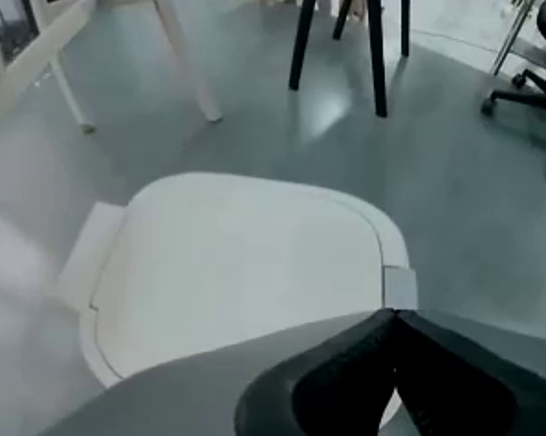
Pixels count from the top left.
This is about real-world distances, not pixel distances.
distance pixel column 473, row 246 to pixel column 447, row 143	40.2 centimeters
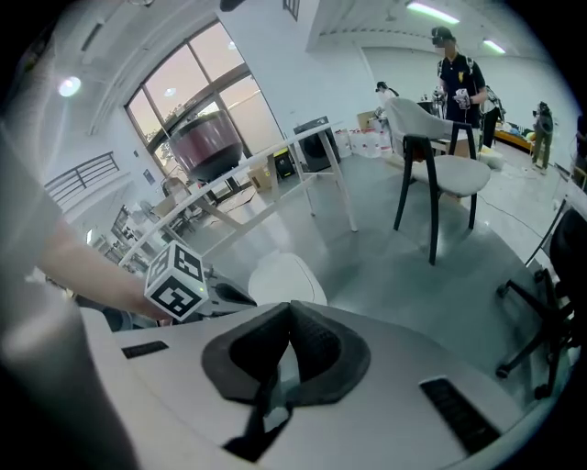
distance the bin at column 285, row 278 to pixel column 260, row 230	134.8 centimeters
